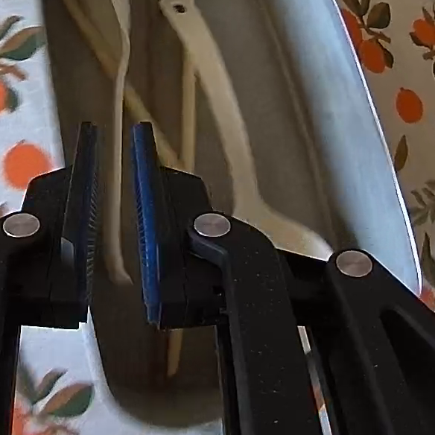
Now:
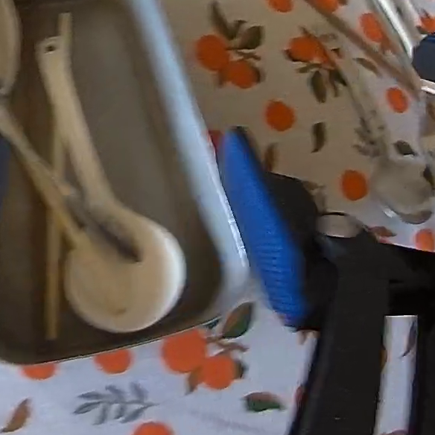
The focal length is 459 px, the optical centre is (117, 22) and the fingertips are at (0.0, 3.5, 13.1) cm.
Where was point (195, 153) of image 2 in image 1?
[356, 146]
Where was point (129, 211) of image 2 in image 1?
[277, 214]
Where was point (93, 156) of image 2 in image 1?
[245, 143]
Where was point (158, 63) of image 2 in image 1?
[310, 36]
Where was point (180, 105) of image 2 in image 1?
[341, 86]
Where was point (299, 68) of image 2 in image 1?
[424, 54]
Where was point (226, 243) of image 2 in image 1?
[392, 254]
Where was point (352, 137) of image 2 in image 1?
out of view
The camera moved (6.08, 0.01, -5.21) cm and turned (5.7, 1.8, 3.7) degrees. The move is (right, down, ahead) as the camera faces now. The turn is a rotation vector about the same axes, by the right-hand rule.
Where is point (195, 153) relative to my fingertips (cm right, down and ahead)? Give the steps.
In image 1: (356, 146)
Lens distortion: too large to triangulate
Estimated depth ≈ 21.7 cm
Right of the camera ≈ 3.9 cm
Down from the camera ≈ 6.4 cm
Offset = (right, down, depth) − fingertips = (3.9, 6.4, 21.7) − (0.0, 3.5, 13.1) = (3.9, 2.9, 8.6) cm
Between the fingers? no
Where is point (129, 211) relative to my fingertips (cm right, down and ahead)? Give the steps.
In image 1: (277, 214)
Lens distortion: too large to triangulate
Estimated depth ≈ 21.6 cm
Right of the camera ≈ 0.6 cm
Down from the camera ≈ 9.4 cm
Offset = (right, down, depth) − fingertips = (0.6, 9.4, 21.6) − (0.0, 3.5, 13.1) = (0.6, 5.9, 8.5) cm
Between the fingers? no
